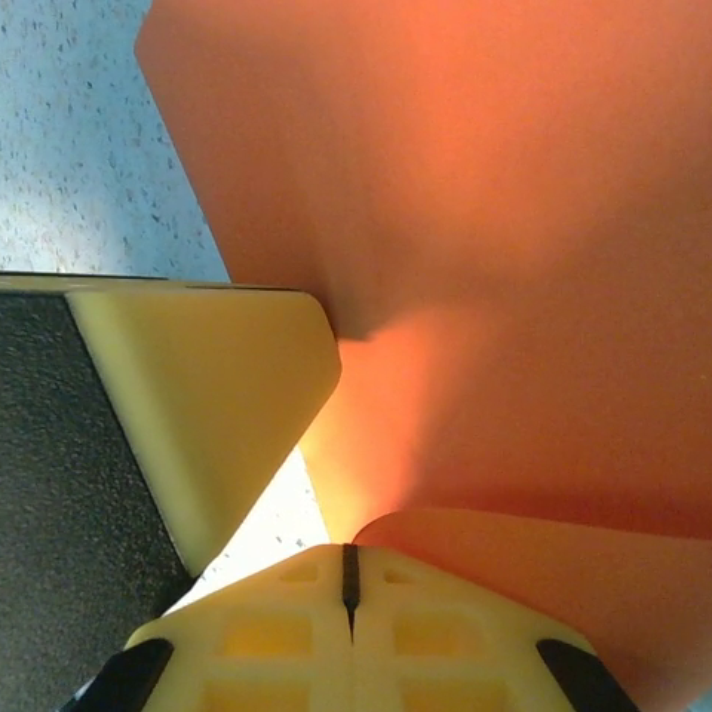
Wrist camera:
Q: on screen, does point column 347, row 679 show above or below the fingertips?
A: Below.
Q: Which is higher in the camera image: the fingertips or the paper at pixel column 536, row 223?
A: The paper at pixel column 536, row 223.
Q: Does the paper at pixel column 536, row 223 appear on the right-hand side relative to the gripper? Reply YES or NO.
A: YES.
